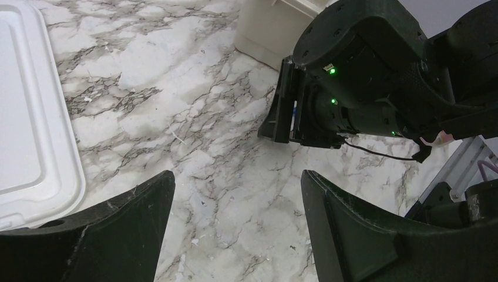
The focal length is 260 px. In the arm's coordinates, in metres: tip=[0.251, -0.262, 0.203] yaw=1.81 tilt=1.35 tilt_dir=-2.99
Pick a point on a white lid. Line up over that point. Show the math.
White lid: pixel (42, 177)
Going straight down, the gripper lands at: (189, 224)
Gap right in the picture ≈ -0.156 m
Gap up in the picture ≈ 0.036 m
Picture right, in the arm's axes = (cos(yaw), sin(yaw)) = (cos(1.81), sin(1.81)) = (-0.237, 0.972)
Picture up, in the arm's axes = (-sin(yaw), cos(yaw)) = (-0.972, -0.237)
Move = gap right × picture right + gap up × picture up = -0.156 × (-0.237, 0.972) + 0.036 × (-0.972, -0.237) = (0.002, -0.160) m
Goal = tip + move = (0.251, -0.262) + (0.002, -0.160) = (0.253, -0.422) m
Length of the move = √(0.002² + (-0.160)²) = 0.160 m
Lined up to begin with (within 0.02 m)? 0.160 ≥ 0.02, so no
